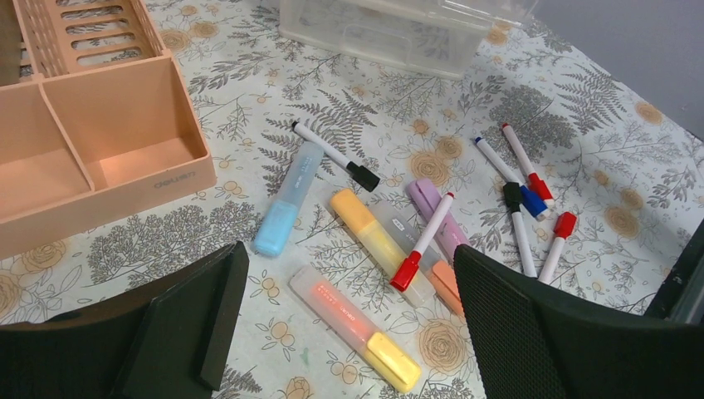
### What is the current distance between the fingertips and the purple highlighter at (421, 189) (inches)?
7.8in

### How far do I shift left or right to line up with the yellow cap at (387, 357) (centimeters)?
2.6cm right

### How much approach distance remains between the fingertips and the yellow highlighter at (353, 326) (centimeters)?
1.8cm

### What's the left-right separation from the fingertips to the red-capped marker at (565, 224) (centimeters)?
21.3cm right

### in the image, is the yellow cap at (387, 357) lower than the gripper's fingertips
yes

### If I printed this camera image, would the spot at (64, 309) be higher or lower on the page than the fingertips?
lower

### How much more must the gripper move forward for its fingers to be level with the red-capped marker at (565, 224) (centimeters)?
13.0cm

